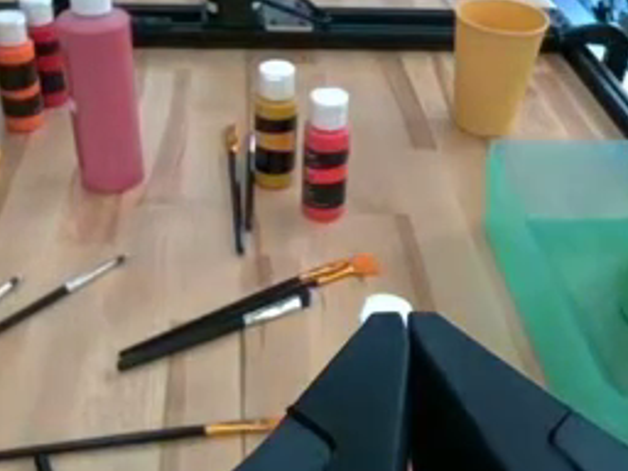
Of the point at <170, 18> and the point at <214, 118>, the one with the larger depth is the point at <170, 18>.
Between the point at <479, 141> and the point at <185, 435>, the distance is 40 cm.
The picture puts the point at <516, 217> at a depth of 53 cm.
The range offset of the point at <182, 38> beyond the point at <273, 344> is 33 cm.
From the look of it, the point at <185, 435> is 44 cm from the camera.
